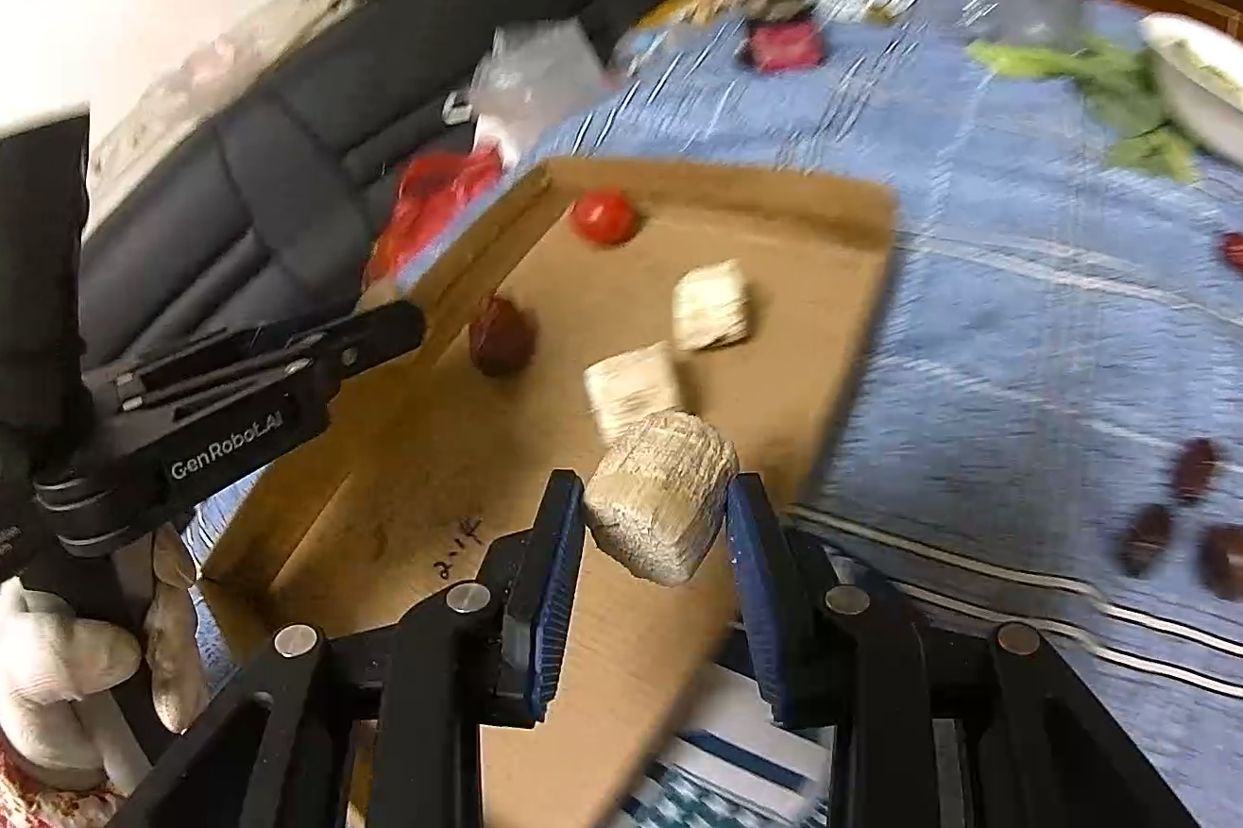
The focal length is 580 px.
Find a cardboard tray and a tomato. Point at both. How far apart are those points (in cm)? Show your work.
Cardboard tray: pixel (434, 459), depth ≈ 24.4 cm
Tomato: pixel (603, 215), depth ≈ 29.4 cm
Offset across the image ≈ 13.8 cm
Depth offset = 29.4 - 24.4 = 5.0 cm
Straight-line distance = sqrt(offset across the image^2 + depth offset^2) = sqrt(13.8^2 + 5.0^2) = 14.7 cm
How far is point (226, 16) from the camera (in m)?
0.820
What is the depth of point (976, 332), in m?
0.211
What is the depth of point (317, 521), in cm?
23.9
